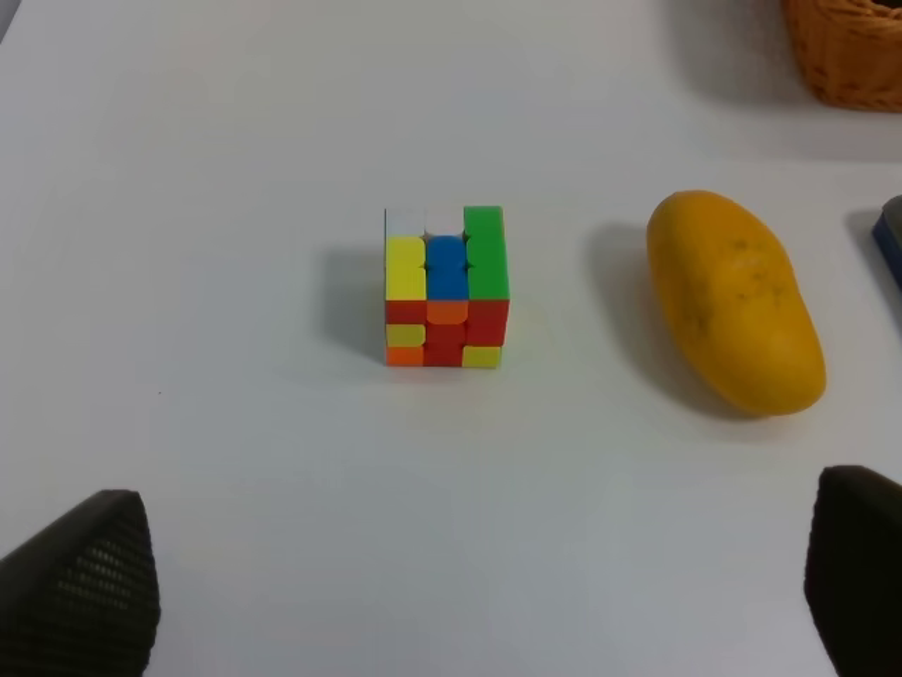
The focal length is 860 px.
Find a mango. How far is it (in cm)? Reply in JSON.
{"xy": [737, 318], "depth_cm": 32.3}
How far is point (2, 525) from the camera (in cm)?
30.4
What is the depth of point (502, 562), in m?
0.31
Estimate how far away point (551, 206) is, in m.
0.41
